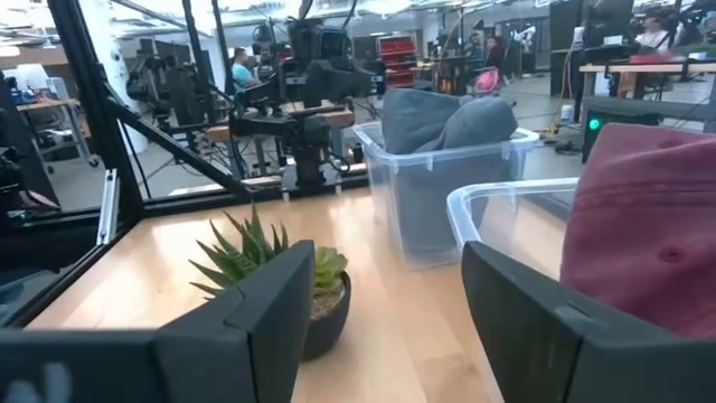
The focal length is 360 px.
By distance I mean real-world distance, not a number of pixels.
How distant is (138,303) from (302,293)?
0.440m

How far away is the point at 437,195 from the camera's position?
1.348ft

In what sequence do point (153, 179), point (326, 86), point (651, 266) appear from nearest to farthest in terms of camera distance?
point (651, 266) < point (326, 86) < point (153, 179)

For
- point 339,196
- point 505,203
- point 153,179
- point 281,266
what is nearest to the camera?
point 281,266

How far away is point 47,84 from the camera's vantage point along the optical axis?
3542mm

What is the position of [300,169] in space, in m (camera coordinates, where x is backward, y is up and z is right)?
(-0.735, 0.060, -0.116)

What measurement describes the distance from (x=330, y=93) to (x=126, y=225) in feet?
1.519

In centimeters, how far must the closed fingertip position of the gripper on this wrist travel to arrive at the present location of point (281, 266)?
3.7

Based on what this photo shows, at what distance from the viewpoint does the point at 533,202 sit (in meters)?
0.277

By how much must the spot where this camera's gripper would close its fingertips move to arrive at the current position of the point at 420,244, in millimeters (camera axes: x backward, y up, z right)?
(-330, -36, 64)

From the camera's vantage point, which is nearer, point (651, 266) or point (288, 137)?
point (651, 266)

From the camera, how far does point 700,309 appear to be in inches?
5.40

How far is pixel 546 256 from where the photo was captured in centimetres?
43.0

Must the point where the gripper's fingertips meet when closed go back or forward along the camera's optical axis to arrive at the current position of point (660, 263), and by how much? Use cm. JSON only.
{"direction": "forward", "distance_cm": 4.7}

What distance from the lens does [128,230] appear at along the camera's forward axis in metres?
0.664

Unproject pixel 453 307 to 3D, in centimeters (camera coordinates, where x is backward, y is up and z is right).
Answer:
(-37.1, -11.0, 9.7)

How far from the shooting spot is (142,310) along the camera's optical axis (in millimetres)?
422

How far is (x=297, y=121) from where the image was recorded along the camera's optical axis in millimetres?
696

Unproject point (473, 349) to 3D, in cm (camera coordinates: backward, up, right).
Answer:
(-31.7, -13.1, 10.1)

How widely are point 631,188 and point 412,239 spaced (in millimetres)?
271

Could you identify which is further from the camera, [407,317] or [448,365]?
[407,317]

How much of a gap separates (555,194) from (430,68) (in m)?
4.243

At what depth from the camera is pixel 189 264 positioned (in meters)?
0.511

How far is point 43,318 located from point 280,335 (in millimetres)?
525

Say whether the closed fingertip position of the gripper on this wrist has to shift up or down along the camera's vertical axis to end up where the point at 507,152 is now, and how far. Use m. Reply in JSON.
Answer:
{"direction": "up", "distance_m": 0.068}

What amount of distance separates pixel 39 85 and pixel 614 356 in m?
4.790

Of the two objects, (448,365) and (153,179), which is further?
(153,179)
